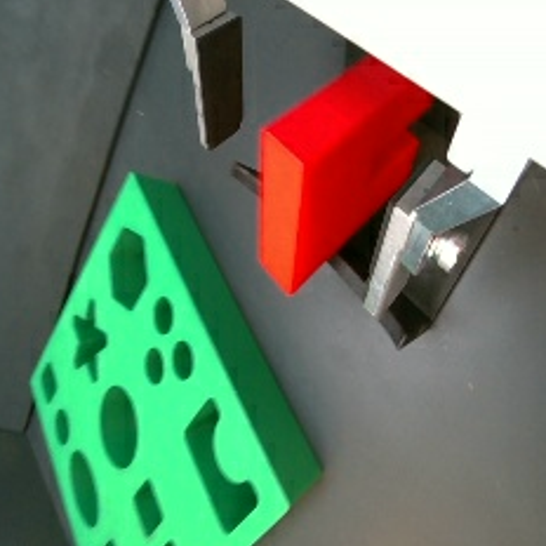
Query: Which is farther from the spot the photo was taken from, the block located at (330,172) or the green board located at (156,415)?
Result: the green board
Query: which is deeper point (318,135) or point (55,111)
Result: point (55,111)
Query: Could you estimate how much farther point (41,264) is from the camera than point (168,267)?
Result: 13.9 centimetres
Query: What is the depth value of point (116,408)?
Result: 33.6 centimetres
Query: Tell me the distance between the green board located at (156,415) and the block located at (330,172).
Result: 20.9 centimetres
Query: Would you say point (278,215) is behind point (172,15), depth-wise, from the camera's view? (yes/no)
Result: no
